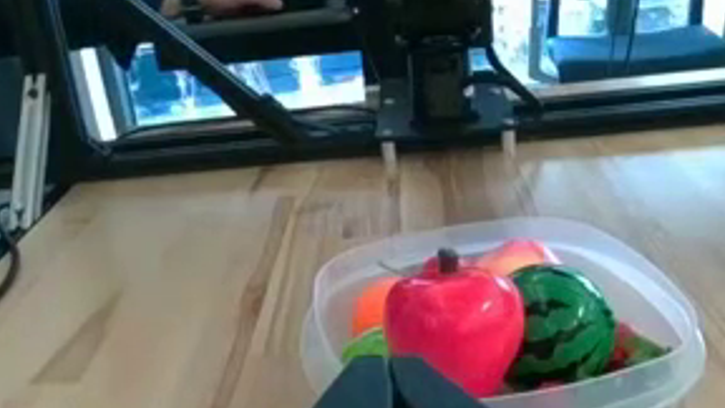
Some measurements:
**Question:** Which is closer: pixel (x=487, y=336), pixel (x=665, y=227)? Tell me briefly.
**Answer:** Pixel (x=487, y=336).

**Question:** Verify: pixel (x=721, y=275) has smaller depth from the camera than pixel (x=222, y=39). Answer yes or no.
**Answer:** Yes

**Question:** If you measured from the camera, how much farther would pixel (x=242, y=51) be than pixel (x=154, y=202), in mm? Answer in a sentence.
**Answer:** My estimate is 498 mm.

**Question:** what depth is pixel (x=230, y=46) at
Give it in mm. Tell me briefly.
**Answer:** Depth: 1211 mm.

